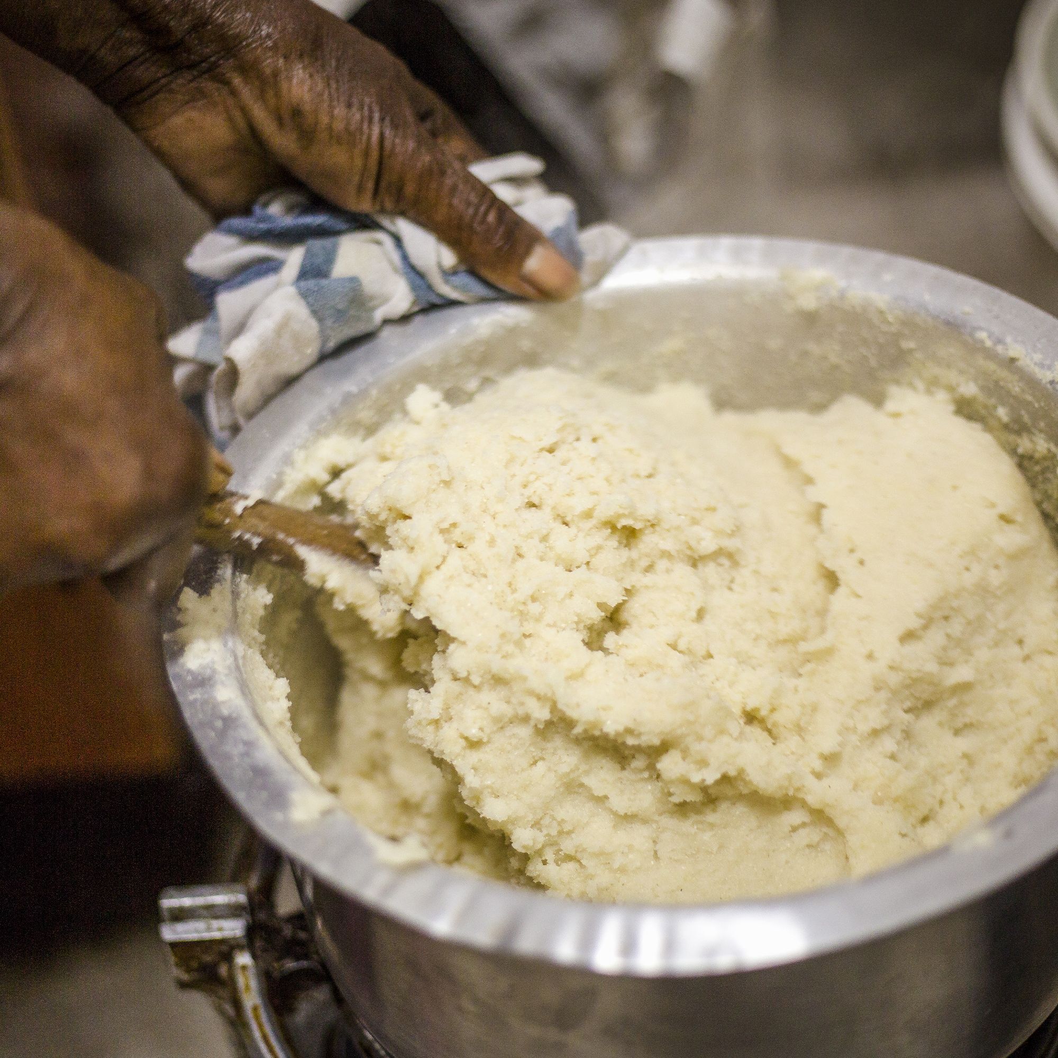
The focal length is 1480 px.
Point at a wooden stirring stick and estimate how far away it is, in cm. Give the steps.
Position in the image: (271, 528)
Endpoints: (203, 507), (372, 559)
Apparent size = √((372 − 203)² + (559 − 507)²) = 177 px
Physical size ≈ 5.9 cm
Distance from the camera = focal length × physical size ÷ apparent size = 1480 × 5.9 ÷ 177 = 49.3 cm
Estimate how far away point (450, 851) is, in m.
0.52
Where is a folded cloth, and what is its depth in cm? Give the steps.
Position in the image: (337, 283)
Endpoints: (169, 344), (572, 204)
Apparent size = √((572 − 169)² + (344 − 204)²) = 427 px
Physical size ≈ 15.9 cm
Distance from the camera = focal length × physical size ÷ apparent size = 1480 × 15.9 ÷ 427 = 55.1 cm
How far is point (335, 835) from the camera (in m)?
0.41
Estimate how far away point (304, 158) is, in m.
0.54
